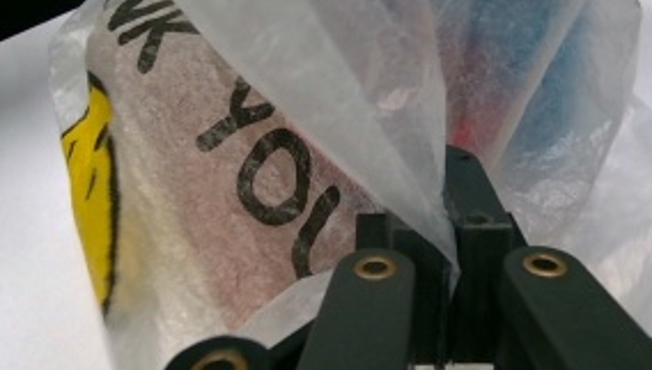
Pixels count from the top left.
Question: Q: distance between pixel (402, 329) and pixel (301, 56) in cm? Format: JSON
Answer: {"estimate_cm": 5.3}

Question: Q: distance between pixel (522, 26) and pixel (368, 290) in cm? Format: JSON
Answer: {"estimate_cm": 9.5}

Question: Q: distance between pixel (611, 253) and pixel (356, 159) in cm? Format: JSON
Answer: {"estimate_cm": 13.6}

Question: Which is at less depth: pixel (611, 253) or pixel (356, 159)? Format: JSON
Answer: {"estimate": "pixel (356, 159)"}

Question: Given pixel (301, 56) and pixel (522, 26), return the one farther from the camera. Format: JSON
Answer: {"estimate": "pixel (522, 26)"}

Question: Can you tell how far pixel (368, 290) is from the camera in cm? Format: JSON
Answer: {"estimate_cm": 6.8}

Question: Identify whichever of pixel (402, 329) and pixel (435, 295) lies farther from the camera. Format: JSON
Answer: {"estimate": "pixel (435, 295)"}

